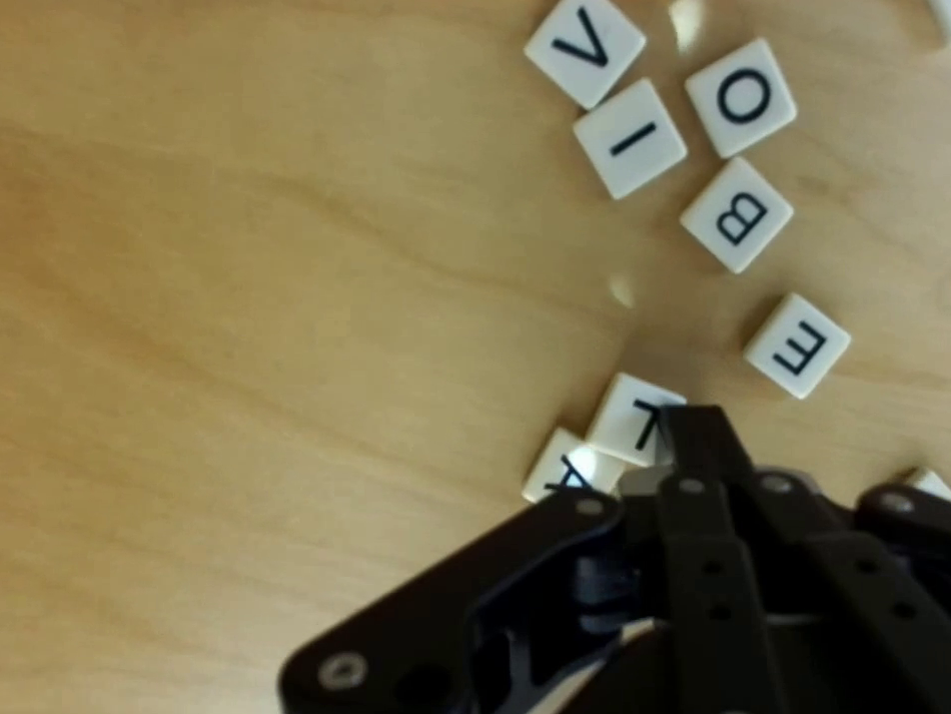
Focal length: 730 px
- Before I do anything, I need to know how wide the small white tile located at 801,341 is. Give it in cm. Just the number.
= 1.9
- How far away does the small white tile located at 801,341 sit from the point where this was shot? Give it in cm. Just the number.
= 16.9
